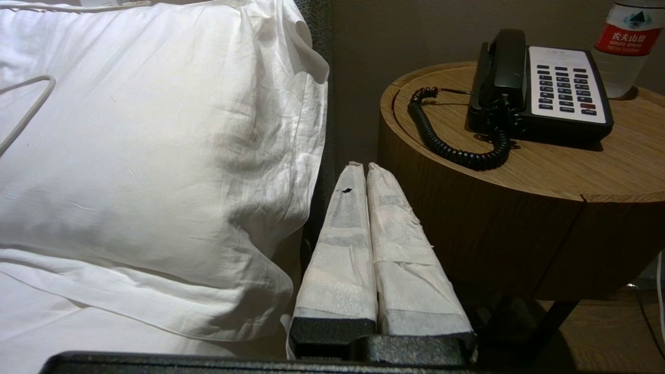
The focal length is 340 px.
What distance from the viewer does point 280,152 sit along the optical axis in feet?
1.305

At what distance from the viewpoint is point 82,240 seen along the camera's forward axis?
27.3 centimetres

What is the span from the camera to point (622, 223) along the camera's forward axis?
0.326 meters

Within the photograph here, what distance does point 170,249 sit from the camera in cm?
26.9

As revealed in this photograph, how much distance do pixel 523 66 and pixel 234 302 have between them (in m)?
0.445

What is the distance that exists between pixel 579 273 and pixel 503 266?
77 millimetres

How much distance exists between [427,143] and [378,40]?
403mm

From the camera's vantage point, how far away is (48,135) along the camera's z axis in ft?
0.986

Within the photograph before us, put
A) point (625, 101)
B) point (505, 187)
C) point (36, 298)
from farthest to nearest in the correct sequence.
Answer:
point (625, 101) > point (505, 187) > point (36, 298)

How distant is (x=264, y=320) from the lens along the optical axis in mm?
328

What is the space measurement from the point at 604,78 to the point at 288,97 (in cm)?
46.5

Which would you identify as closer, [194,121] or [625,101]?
[194,121]

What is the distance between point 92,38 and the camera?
38.0cm

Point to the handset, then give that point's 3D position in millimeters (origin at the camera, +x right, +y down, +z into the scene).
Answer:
(506, 63), at (220, -166, 436)

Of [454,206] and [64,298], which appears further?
[454,206]

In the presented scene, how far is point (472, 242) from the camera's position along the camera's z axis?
40.0cm

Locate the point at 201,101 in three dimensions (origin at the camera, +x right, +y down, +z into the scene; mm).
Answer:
(-134, -89, 333)

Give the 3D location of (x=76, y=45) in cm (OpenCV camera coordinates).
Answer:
(-29.2, -16.3, 37.4)
